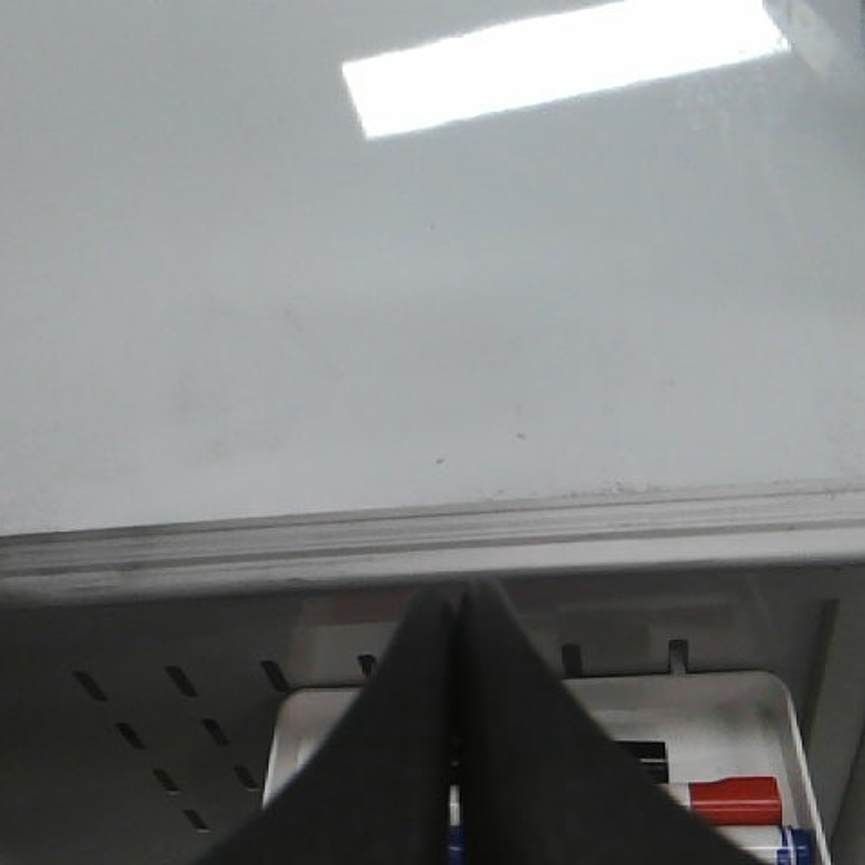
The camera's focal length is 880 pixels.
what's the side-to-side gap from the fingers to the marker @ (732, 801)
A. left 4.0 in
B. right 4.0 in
B.

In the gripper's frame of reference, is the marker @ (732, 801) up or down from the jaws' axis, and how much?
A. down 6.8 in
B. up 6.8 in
A.

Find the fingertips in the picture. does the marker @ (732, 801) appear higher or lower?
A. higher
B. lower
B.

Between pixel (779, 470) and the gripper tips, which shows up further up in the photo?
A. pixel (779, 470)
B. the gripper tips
A.

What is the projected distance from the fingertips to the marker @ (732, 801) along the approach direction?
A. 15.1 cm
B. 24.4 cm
A.

